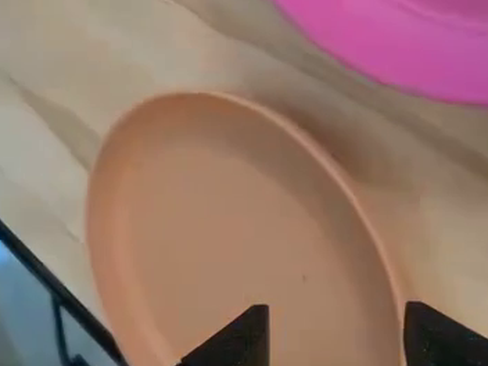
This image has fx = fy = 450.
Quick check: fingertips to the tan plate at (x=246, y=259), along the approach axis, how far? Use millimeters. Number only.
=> 103
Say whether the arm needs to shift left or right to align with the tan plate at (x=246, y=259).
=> left
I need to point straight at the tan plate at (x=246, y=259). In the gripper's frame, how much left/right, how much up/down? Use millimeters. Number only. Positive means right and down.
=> -34, 26
